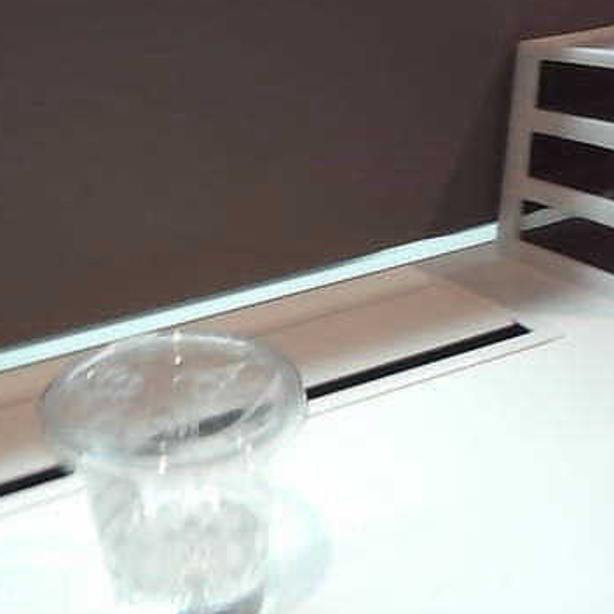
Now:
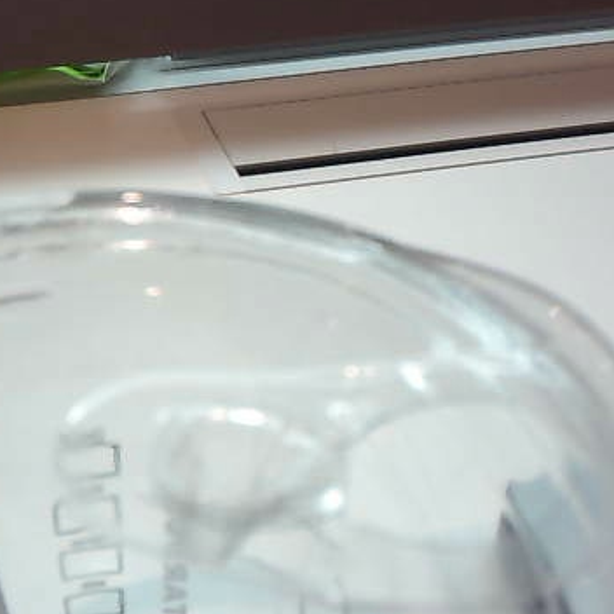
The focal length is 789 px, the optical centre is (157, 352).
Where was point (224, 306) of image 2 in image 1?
out of view
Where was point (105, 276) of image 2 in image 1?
out of view
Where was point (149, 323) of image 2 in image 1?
out of view
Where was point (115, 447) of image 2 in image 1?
out of view
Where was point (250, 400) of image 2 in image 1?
out of view
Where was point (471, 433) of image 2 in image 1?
out of view
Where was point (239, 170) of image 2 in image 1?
out of view
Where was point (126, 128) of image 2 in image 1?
out of view
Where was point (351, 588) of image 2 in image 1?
out of view
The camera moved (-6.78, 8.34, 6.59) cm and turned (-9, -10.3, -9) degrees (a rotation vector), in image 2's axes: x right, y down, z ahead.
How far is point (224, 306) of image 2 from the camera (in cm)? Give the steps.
Same point in image 1: out of view, so can't triangulate
Depth by eye ≈ 27.3 cm
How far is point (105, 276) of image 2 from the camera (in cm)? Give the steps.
Same point in image 1: out of view, so can't triangulate
Depth by eye ≈ 29.7 cm
